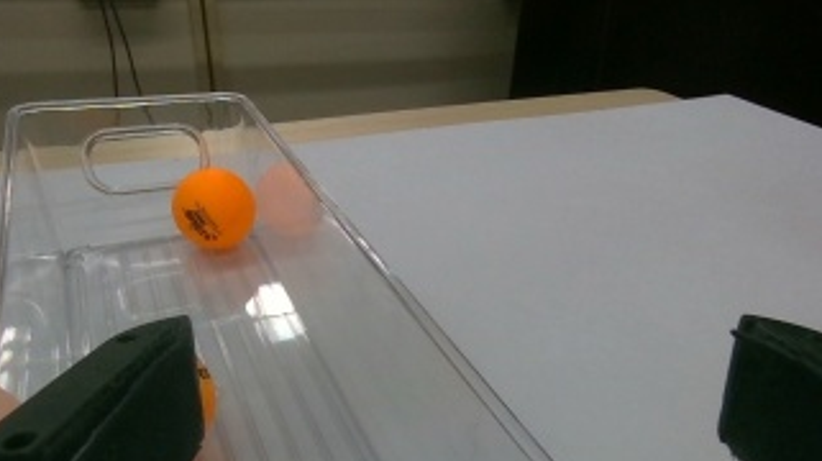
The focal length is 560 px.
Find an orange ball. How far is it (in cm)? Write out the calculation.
Pixel: (211, 198)
Edge pixels: (184, 179), (242, 237)
Apparent span = √((242 - 184)² + (237 - 179)²) = 82 px
Real span ≈ 3.8 cm
Distance from the camera = focal length × real span / apparent span = 560 × 3.8 / 82 = 26.0 cm
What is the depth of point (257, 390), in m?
0.219
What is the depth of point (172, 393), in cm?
8.1
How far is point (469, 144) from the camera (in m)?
0.443
